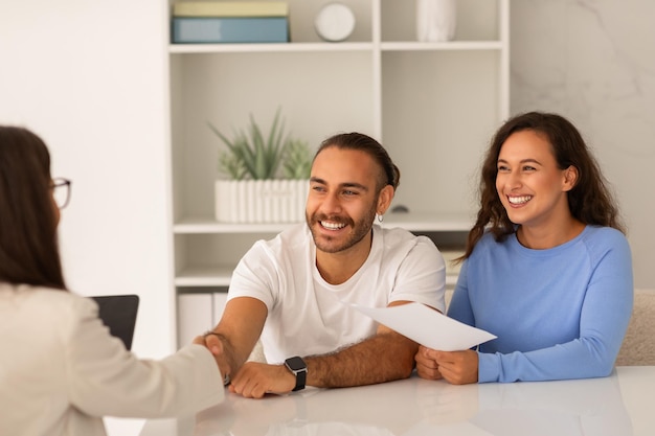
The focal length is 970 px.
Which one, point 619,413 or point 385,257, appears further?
point 385,257

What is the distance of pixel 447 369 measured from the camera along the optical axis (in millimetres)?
1926

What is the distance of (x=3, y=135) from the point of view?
4.11ft

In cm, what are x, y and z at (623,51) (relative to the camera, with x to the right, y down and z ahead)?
(110, -62, 364)

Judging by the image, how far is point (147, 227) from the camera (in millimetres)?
3738

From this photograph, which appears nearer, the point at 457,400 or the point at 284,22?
the point at 457,400

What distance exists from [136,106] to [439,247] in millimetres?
1262

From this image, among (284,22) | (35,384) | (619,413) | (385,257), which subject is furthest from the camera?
(284,22)

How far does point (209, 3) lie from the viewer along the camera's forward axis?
11.0 ft

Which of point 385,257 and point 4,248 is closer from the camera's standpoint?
point 4,248

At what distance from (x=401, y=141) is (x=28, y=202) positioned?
2529 mm

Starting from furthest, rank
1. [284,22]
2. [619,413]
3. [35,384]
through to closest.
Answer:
[284,22]
[619,413]
[35,384]

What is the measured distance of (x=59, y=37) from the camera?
3.68 metres

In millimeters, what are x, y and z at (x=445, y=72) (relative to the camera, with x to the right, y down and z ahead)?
(441, -545, 3652)

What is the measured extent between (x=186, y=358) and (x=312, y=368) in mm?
509

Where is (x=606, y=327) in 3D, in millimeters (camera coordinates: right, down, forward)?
(579, 228, 2021)

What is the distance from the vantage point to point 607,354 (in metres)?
1.98

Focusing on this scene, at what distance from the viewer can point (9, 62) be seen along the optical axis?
3.69 m

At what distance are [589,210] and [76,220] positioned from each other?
2.15 metres

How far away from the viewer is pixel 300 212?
3.41 m

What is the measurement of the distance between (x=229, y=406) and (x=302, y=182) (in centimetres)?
168

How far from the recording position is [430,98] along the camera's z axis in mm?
3660

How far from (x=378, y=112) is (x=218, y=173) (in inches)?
28.0
